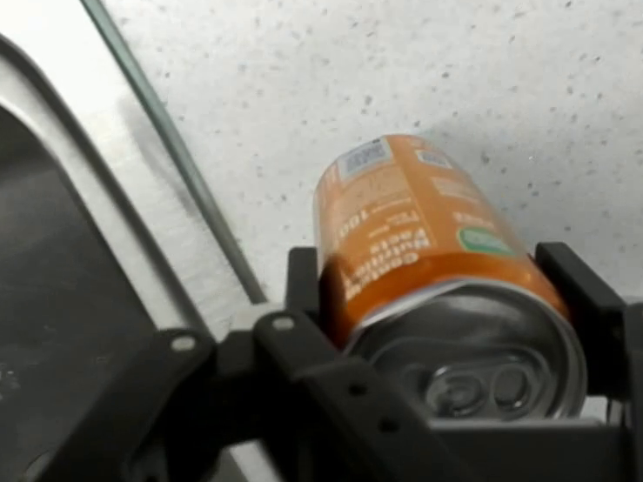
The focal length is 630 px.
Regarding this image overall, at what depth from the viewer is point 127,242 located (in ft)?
0.876

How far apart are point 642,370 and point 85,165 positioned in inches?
8.69

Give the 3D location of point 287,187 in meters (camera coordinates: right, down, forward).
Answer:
(-0.014, -0.022, 0.258)

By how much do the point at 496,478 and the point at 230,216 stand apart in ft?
0.623

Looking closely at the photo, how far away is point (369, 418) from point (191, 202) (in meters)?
0.185

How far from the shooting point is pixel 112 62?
0.785 ft

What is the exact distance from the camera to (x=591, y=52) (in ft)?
0.791

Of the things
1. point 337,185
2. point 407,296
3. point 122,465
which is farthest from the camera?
point 337,185

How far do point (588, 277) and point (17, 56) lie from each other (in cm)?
21.7

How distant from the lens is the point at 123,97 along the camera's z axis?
244 mm

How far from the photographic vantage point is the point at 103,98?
24.3cm

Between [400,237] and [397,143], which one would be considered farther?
[397,143]

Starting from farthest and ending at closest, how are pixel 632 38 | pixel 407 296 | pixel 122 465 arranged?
1. pixel 632 38
2. pixel 407 296
3. pixel 122 465

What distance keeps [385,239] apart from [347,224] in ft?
0.063

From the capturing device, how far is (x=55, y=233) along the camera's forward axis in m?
0.397

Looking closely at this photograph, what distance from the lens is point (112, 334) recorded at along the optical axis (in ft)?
1.381

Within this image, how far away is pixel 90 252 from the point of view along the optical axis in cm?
40.2

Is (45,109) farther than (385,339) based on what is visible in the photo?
Yes

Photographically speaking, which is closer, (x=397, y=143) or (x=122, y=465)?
(x=122, y=465)

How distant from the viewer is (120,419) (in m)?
0.097

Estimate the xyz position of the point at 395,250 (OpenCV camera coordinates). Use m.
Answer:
(0.016, 0.002, 0.139)

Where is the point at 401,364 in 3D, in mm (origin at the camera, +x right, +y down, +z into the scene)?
(17, 26, 135)

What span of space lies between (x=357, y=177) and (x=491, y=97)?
0.096 meters
